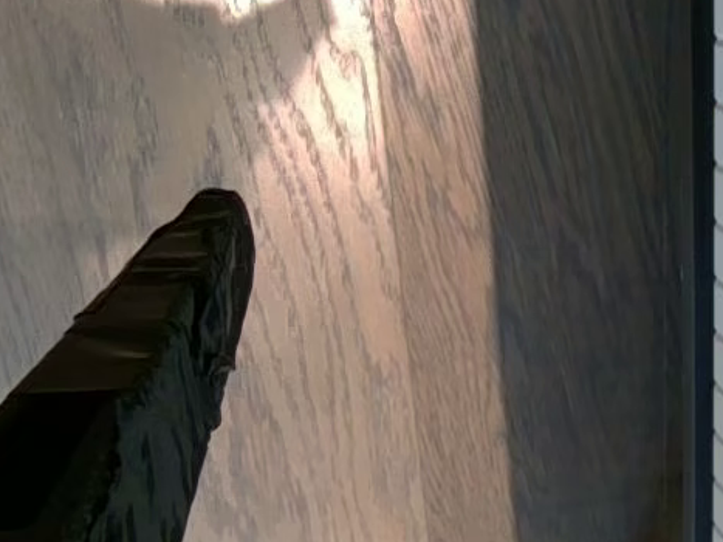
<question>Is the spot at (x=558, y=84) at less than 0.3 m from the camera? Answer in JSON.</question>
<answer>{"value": false}</answer>
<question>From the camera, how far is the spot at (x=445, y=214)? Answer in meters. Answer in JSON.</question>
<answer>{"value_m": 0.431}</answer>
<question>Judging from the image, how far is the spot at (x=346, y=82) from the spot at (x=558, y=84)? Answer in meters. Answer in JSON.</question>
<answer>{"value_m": 0.090}</answer>
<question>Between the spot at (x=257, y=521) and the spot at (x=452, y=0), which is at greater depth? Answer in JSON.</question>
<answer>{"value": "spot at (x=257, y=521)"}</answer>
